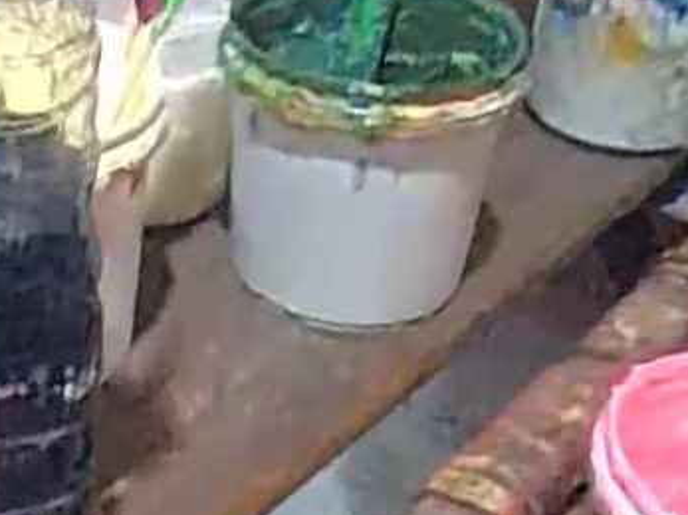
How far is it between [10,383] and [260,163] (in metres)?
0.229

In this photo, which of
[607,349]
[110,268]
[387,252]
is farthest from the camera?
[607,349]

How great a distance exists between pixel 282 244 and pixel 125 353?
86 millimetres

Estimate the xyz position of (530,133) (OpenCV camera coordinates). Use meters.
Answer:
(0.103, -0.069, 0.764)

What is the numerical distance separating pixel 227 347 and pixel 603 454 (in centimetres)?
17.8

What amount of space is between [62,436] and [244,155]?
21.4cm

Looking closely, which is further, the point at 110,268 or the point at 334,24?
the point at 334,24

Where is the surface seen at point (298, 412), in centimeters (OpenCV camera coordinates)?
(-1.9, 6.5, 56.1)

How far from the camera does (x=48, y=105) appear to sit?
1.095ft

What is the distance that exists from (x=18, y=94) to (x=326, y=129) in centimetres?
23.0

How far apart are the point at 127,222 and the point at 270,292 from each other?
112 mm

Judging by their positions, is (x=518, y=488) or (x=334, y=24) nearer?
(x=518, y=488)

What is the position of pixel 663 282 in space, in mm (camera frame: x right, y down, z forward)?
(157, 12, 693)

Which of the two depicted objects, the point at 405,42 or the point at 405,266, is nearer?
the point at 405,266

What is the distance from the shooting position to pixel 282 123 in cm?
55.4

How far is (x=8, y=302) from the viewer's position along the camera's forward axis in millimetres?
356

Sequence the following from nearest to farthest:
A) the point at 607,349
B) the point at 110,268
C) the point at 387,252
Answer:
1. the point at 110,268
2. the point at 387,252
3. the point at 607,349

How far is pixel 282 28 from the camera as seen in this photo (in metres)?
0.616

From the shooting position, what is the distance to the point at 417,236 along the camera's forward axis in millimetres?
572

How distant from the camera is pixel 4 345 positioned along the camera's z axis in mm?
361

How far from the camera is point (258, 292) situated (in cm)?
60.5

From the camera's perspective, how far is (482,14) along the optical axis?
0.630m

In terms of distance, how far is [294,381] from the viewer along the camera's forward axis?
1.891 ft
